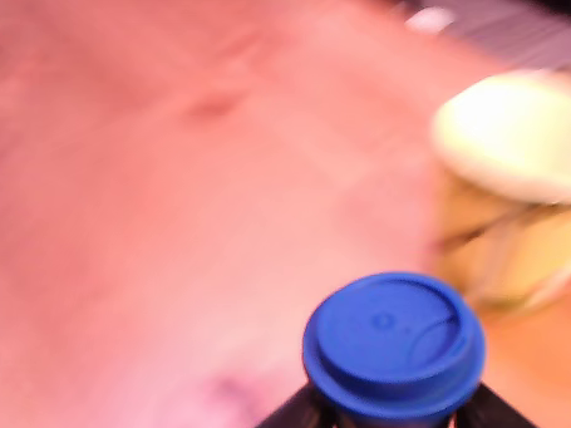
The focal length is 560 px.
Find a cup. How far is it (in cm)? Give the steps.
Location: (393, 344)
Endpoints: (332, 406), (483, 337)
Span in pixels = √((483 - 332)² + (406 - 337)²) = 166 px
Real span ≈ 3.1 cm
Distance from the camera = focal length × real span / span in pixels = 560 × 3.1 / 166 = 10.5 cm
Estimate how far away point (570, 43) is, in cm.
216.4
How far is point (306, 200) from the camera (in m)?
0.317
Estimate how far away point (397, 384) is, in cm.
9.4
